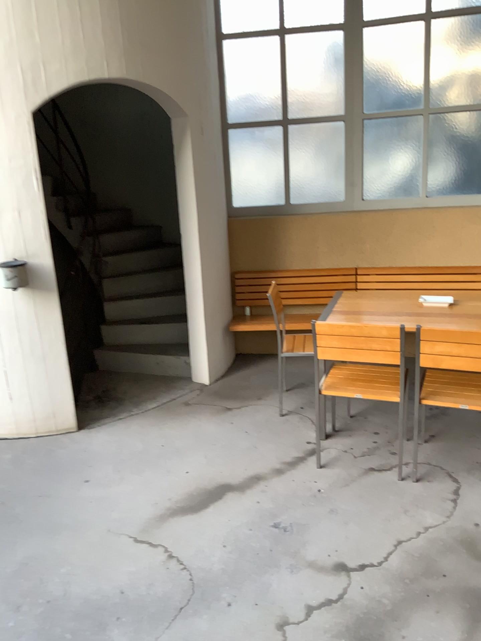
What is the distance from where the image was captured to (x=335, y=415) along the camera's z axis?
3457mm

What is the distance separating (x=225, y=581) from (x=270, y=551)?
0.25 meters

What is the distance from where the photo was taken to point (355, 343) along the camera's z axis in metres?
2.68

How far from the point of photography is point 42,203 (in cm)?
343

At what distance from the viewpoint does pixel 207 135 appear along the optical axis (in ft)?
13.9

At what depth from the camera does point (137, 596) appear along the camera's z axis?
81.1 inches

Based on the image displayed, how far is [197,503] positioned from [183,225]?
2.08m

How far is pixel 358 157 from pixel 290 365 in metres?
1.85

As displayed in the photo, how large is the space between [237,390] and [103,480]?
56.5 inches

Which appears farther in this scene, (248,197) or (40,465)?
(248,197)

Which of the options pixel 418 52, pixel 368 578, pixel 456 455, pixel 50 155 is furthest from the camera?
pixel 50 155

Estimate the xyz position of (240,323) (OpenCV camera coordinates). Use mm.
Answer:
(10, 84, 4688)

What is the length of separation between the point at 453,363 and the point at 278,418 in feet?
4.48

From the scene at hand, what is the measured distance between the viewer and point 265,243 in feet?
15.2

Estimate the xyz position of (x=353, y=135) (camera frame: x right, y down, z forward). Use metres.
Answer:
(0.96, -1.50, 4.47)

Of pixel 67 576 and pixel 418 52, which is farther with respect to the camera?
pixel 418 52

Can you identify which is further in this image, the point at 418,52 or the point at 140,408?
the point at 418,52

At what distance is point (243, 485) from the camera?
109 inches

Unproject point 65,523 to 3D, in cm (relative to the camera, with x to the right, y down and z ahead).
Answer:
(-83, 100, 253)

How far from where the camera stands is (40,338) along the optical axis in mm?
3324

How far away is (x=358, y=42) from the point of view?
168 inches

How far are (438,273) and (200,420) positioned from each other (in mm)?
2299

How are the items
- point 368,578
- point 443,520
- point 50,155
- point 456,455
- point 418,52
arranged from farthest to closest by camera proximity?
point 50,155, point 418,52, point 456,455, point 443,520, point 368,578
